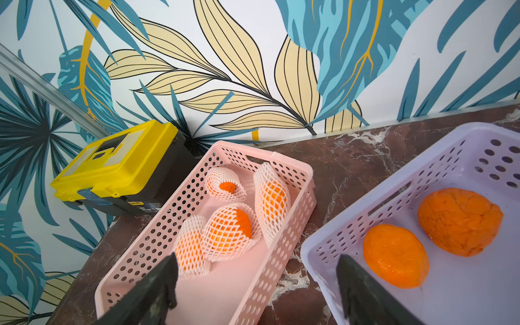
With the gripper fixed, is moving the pink basket at (226, 297) to the right what it would take to align them?
(A) Yes
(B) No
Answer: (A) Yes
As seen in the picture, which way should the gripper move horizontally to close the gap between itself and the orange at (396, 257)?
(A) right
(B) left
Answer: (A) right
Should the gripper translate right or left in the image frame to decrease separation from the purple basket at (468, 291)?
(A) right
(B) left
Answer: (A) right
In which vertical direction within the image would the gripper move away from the pink basket at (226, 297)?
(A) up
(B) down
Answer: (A) up
To move away from the purple basket at (468, 291), should the gripper go up or down in the image?
(A) up
(B) down
Answer: (A) up
What is the depth of the orange at (396, 257) relative to the pink basket at (226, 297), as seen from the camera: closer or farther?
(A) closer
(B) farther
Answer: (A) closer
The purple basket at (468, 291) stays put; to reach it, must the pink basket at (226, 297) move farther from the camera or closer to it?
(A) farther
(B) closer
Answer: (B) closer
